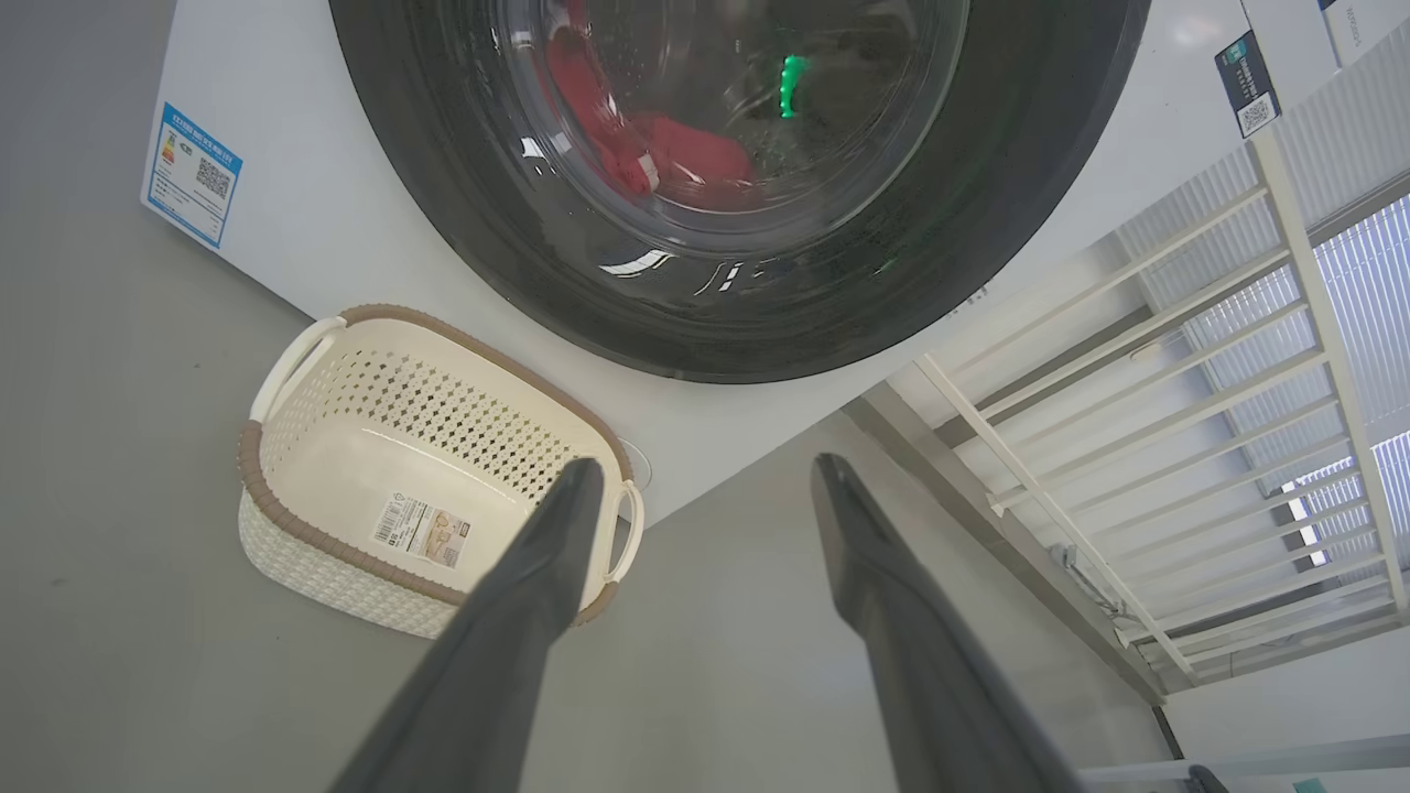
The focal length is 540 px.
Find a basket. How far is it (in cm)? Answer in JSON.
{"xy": [413, 438], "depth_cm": 53.0}
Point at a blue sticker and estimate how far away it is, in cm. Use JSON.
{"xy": [193, 163], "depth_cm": 42.1}
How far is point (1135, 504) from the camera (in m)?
1.560
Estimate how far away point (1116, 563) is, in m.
1.714
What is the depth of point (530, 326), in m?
0.487
